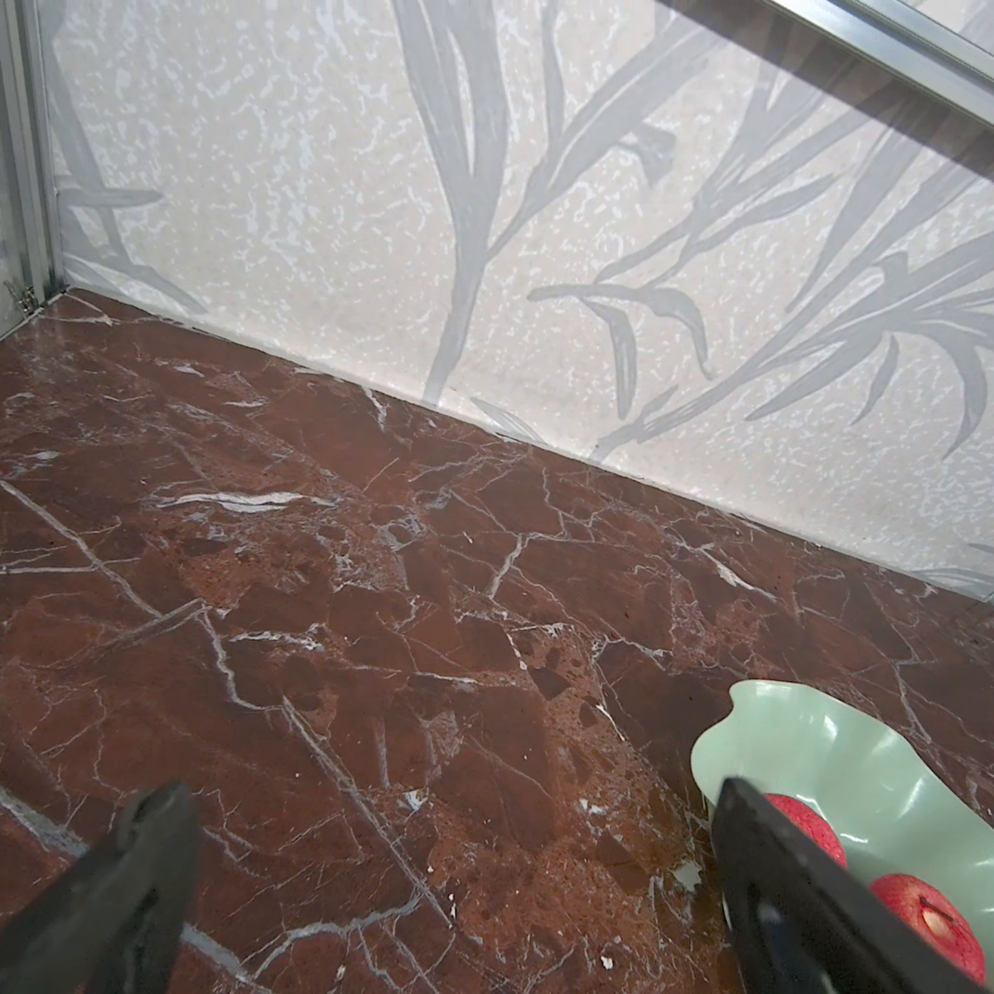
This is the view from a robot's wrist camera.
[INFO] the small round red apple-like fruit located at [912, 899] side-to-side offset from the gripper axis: Right by 247 mm.
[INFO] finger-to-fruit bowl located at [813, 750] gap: 398 mm.
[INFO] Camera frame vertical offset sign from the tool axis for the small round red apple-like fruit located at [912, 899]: Down.
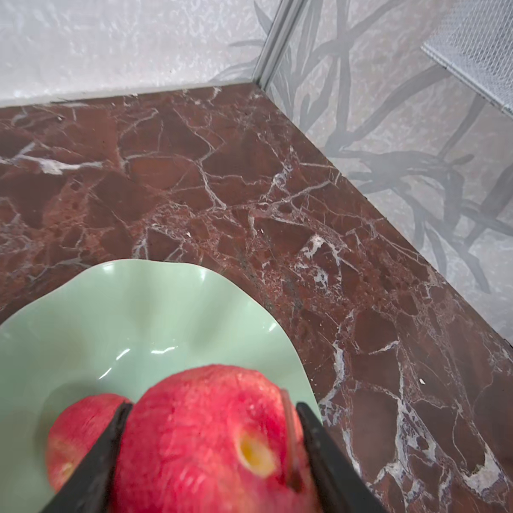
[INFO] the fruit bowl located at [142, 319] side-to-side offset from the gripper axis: Left by 58 mm.
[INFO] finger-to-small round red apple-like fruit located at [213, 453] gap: 28 mm.
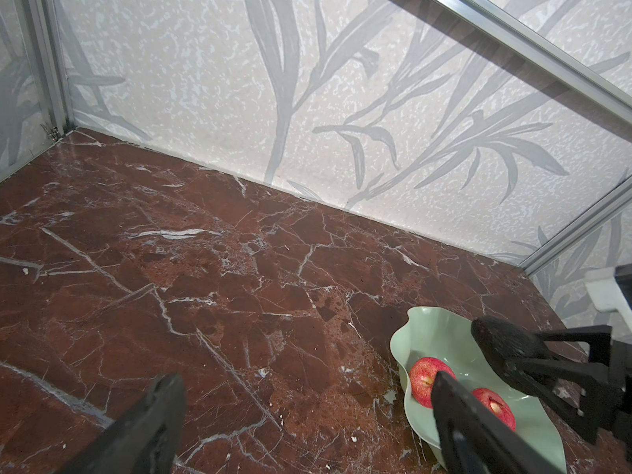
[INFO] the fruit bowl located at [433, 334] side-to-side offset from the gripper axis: Right by 196 mm.
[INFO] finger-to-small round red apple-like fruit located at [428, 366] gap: 317 mm.
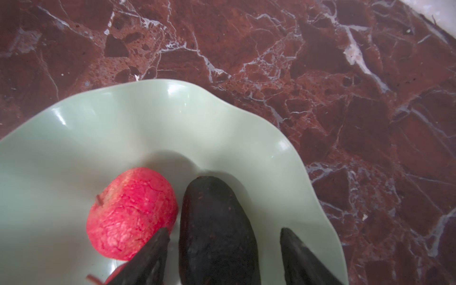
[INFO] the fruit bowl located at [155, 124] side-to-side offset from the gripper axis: Left by 44 mm.
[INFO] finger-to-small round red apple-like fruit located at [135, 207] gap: 54 mm.
